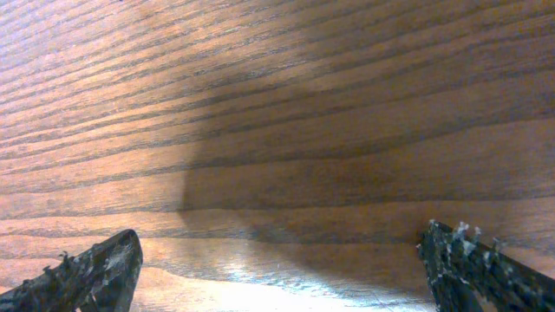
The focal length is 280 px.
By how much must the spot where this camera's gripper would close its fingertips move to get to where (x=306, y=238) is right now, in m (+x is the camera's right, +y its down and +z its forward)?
(0.012, -0.003, 0.013)

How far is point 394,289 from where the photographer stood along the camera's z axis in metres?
0.099

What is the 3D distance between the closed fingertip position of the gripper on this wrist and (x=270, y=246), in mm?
17

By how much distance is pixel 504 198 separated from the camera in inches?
3.61

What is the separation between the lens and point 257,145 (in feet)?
0.374

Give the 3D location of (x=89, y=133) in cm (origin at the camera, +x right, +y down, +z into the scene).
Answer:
(-9.0, -1.0, 13.6)

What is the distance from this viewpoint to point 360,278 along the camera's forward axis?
0.102 meters

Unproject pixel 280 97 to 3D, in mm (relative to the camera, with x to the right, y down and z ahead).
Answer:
(2, -23, 112)

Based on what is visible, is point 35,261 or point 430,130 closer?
point 430,130

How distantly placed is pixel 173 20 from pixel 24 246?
0.453 feet

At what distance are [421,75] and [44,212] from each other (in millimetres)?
184

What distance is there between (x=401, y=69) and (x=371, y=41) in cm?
1.5

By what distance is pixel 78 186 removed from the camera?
137mm

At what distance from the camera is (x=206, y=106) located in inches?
4.73

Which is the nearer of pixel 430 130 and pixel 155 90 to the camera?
pixel 430 130

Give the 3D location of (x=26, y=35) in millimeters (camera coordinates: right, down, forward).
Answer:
(-132, -64, 148)

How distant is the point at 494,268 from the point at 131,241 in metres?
0.101

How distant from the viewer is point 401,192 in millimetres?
100

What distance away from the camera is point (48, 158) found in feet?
0.466

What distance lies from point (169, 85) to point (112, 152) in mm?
43

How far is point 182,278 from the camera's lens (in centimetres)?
12.1

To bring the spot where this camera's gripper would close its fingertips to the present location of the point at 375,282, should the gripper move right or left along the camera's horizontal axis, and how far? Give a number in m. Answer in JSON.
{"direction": "right", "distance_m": 0.036}

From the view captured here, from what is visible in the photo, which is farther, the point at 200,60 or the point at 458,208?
the point at 200,60

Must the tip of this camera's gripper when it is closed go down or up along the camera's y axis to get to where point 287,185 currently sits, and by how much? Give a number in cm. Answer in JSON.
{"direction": "up", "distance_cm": 2.3}
